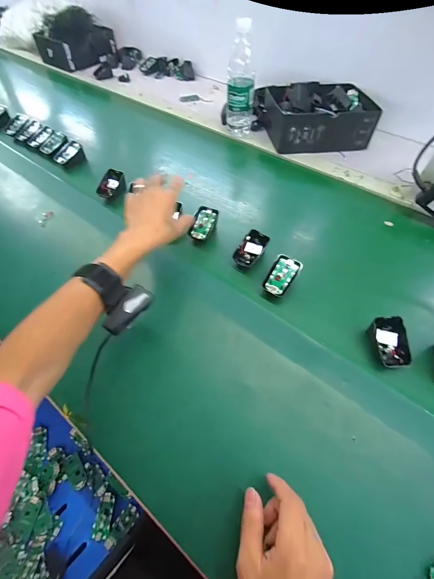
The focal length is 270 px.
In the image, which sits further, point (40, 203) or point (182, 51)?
point (182, 51)

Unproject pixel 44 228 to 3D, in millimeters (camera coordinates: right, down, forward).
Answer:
(-355, -125, 560)

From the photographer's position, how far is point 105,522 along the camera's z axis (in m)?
0.473

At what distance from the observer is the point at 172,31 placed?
1089mm

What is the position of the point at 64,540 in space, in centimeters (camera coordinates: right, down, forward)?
(-26.0, 42.8, 46.3)

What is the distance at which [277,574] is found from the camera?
228 millimetres

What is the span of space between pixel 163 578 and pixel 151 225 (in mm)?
574

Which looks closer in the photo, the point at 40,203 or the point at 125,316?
the point at 125,316

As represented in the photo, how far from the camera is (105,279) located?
33.6cm

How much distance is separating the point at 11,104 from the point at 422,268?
2.131 meters

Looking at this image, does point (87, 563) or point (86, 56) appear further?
point (86, 56)

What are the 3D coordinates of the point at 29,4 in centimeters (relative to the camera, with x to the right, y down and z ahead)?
(-75.9, -115.0, 109.6)

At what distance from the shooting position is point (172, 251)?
1.742ft

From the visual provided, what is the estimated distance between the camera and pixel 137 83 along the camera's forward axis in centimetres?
96.2

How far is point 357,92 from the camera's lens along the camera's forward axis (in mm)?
718

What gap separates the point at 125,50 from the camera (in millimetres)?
1088

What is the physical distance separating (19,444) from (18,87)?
2.026 metres

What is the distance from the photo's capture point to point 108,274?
1.108ft

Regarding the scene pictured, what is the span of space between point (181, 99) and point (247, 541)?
1.084m

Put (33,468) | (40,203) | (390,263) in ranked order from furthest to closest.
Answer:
(390,263), (40,203), (33,468)

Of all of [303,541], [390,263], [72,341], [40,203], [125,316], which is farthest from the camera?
[390,263]

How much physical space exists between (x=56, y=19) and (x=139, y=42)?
0.301 m

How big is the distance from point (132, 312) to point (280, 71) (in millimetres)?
912
